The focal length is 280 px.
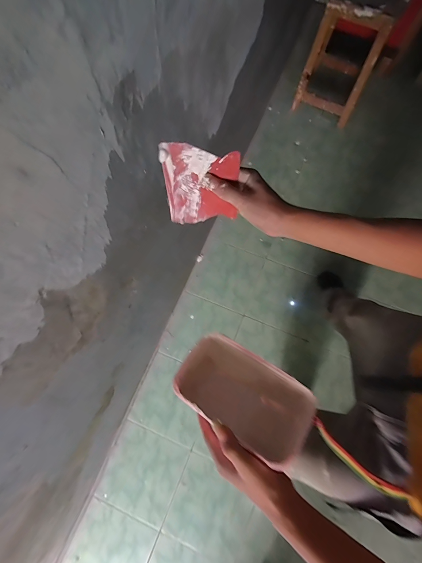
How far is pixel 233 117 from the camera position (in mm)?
1022

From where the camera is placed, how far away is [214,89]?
0.74 metres

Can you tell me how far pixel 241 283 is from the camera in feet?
4.26

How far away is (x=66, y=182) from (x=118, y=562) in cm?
141.0

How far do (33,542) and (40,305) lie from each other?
772 millimetres

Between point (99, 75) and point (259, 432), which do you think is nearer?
point (99, 75)

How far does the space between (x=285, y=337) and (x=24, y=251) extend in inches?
42.67

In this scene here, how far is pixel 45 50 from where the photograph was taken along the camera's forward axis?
0.889ft

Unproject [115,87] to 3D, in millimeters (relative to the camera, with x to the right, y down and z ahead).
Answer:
(-134, -271, 385)

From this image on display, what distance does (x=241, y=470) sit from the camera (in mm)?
331

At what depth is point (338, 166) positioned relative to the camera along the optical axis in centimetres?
147.1

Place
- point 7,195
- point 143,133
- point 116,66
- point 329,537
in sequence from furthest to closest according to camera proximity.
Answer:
point 143,133 → point 116,66 → point 329,537 → point 7,195

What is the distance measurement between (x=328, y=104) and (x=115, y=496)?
2.03m

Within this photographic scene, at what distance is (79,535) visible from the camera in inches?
40.78

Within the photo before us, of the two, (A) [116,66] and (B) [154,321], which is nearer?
(A) [116,66]

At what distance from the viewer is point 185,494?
1.09 m

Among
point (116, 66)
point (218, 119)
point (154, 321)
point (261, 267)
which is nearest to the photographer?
point (116, 66)

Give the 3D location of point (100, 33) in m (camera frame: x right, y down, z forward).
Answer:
(-0.132, -0.295, 0.328)

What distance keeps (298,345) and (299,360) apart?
61 millimetres

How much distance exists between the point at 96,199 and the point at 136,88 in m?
0.18

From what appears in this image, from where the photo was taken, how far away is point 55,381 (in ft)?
1.76

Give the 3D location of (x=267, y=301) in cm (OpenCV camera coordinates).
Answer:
(26.3, 9.2, 127.5)

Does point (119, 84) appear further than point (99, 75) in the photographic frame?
Yes
